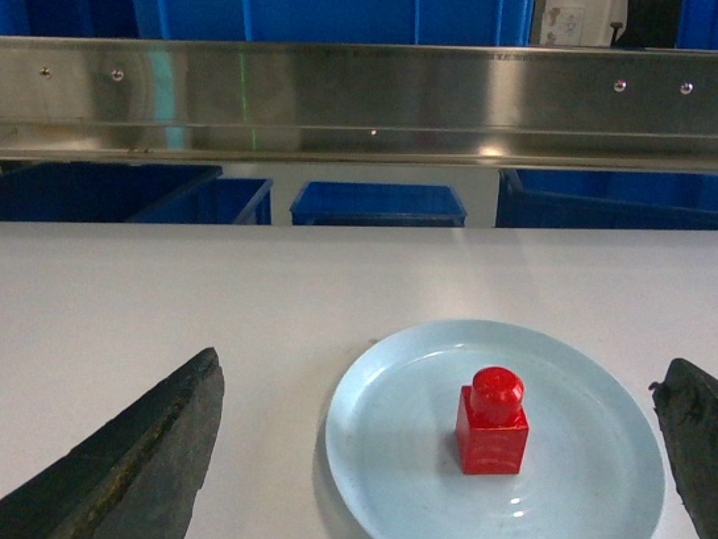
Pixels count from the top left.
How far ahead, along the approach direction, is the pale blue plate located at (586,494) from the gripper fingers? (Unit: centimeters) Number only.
10.4

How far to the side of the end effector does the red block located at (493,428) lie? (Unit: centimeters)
right 4.0

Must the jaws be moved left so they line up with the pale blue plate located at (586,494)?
nope

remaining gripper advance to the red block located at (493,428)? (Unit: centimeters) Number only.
11.6

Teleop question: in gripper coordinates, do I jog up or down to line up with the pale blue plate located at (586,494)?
down

